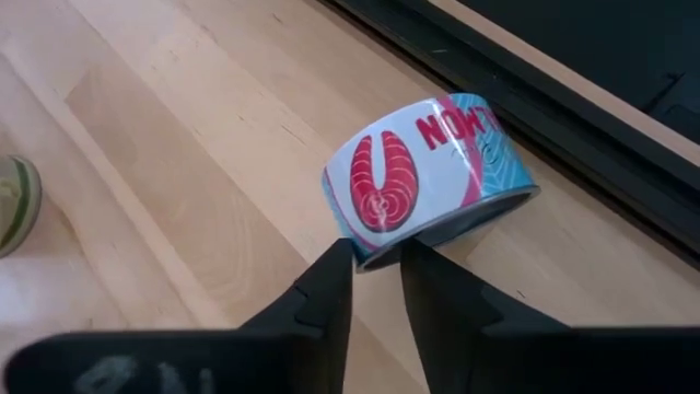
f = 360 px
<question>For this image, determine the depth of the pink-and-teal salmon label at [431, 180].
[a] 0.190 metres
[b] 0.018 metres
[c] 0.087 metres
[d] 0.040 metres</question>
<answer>[c] 0.087 metres</answer>
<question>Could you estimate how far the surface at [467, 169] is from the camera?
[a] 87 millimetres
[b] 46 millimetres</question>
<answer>[a] 87 millimetres</answer>
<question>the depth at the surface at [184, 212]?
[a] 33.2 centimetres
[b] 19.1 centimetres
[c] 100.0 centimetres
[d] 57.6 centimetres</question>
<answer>[b] 19.1 centimetres</answer>
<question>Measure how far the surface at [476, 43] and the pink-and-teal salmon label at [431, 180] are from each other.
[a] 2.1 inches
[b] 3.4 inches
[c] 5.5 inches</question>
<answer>[b] 3.4 inches</answer>
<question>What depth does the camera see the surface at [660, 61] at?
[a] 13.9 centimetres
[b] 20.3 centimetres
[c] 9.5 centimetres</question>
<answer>[a] 13.9 centimetres</answer>
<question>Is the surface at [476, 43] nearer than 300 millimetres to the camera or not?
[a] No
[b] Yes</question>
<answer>[b] Yes</answer>
